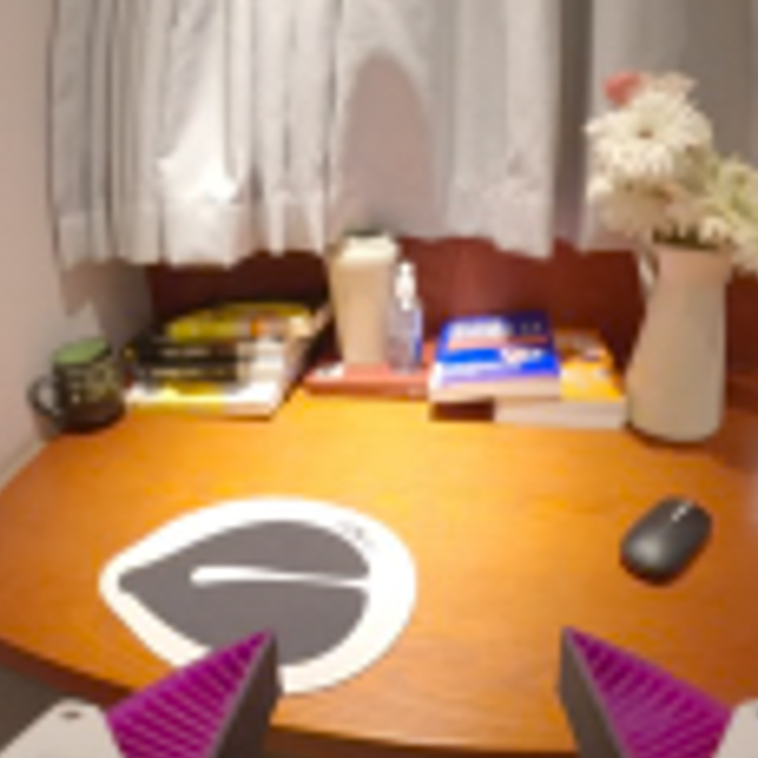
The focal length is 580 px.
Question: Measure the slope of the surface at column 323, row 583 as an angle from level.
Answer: about 1 deg

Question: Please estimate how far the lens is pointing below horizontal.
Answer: about 26 deg

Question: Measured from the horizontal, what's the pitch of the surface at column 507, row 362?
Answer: about 6 deg

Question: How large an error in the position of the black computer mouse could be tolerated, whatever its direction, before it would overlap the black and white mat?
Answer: about 17.3 cm

